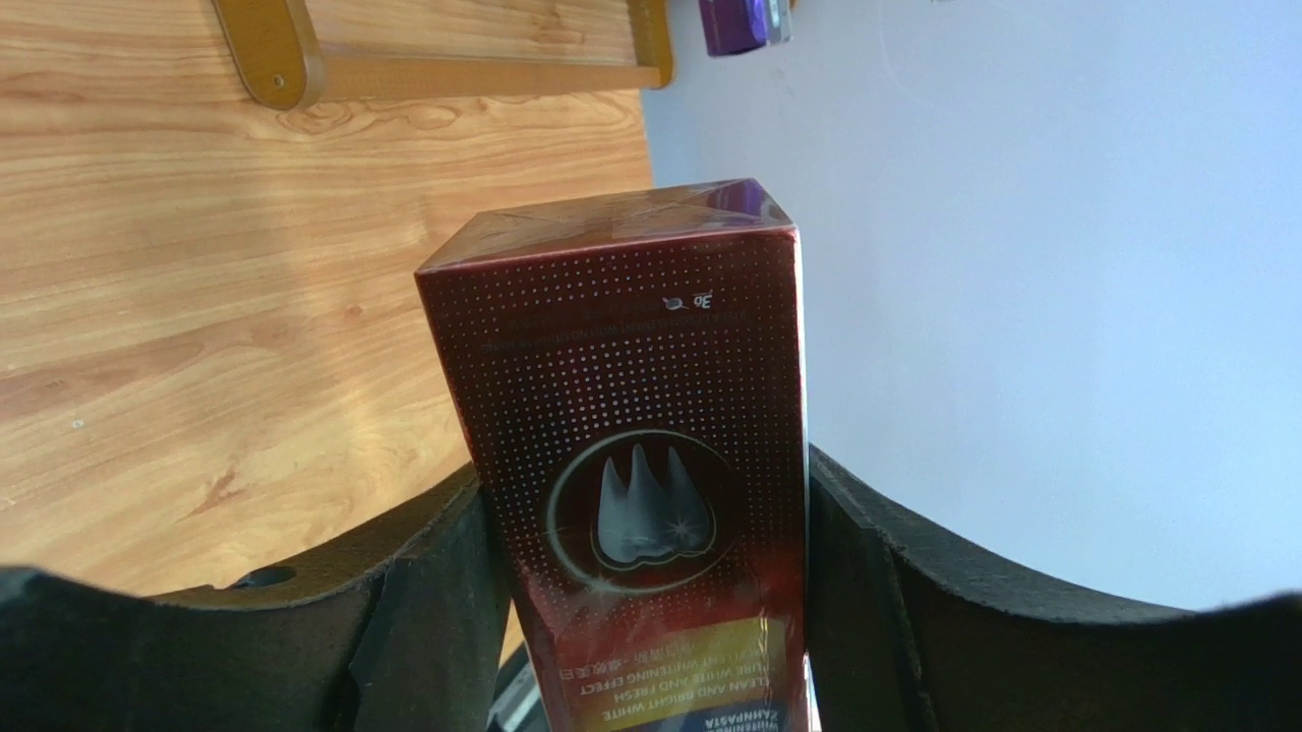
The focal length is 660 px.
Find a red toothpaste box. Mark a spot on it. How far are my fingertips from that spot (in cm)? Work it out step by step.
Where the fingertips would meet: pixel (656, 457), depth ≈ 14.9 cm
Red toothpaste box: pixel (612, 301), depth ≈ 9.6 cm
Forward = object depth - fingertip depth = 9.6 - 14.9 = -5.3 cm
Right of the fingertips ≈ -0.6 cm
Down from the fingertips ≈ -2.9 cm
Straight-line distance = √(forward² + right² + down²) = √((-5.3)² + (-0.6)² + (-2.9)²) = 6.1 cm
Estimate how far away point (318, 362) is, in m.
0.33
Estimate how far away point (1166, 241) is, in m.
0.59
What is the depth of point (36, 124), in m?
0.23
